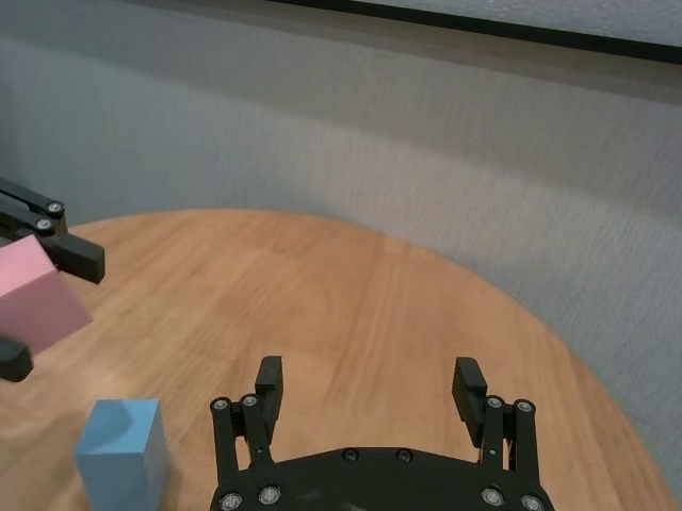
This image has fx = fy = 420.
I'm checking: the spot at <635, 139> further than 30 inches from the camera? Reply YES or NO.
NO
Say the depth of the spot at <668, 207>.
382 millimeters
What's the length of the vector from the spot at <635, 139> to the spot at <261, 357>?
377 millimeters
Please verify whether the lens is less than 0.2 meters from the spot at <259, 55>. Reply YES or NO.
NO
